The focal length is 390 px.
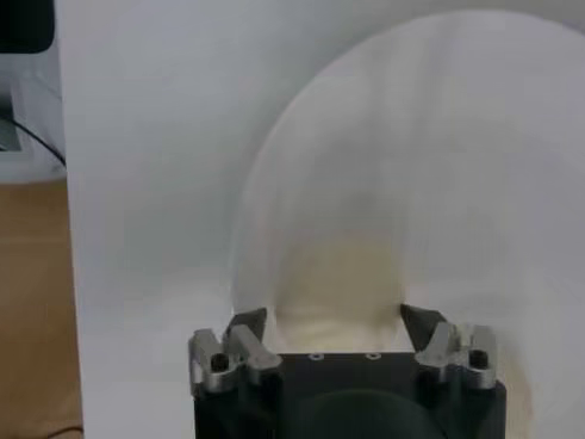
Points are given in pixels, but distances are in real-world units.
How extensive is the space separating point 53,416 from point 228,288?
3.719 feet

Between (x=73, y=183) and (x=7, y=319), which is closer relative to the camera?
(x=73, y=183)

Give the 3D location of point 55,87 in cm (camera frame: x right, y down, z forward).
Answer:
(-43.5, -24.2, 75.1)

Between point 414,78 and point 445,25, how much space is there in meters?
0.033

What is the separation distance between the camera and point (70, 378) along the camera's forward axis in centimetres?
107.7

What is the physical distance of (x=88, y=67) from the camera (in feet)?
0.794

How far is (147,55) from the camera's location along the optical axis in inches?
9.56

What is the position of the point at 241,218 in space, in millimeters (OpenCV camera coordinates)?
(-29, 0, 231)

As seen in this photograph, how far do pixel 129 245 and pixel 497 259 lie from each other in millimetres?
240

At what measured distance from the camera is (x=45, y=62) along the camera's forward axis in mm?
740

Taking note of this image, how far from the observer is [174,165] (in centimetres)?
24.7

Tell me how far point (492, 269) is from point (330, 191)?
0.123 m

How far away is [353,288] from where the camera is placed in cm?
24.7

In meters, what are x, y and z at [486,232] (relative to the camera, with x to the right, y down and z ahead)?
(0.130, 0.008, 0.253)

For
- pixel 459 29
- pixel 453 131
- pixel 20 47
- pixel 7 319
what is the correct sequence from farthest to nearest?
pixel 7 319, pixel 20 47, pixel 453 131, pixel 459 29

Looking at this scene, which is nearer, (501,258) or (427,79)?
(427,79)

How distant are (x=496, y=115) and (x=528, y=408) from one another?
8.01 inches

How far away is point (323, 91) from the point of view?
0.729 ft

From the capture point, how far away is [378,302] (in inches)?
9.82

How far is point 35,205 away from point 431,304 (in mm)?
1087

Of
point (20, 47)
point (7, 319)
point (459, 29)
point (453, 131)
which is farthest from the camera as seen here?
point (7, 319)

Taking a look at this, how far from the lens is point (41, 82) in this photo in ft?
2.451
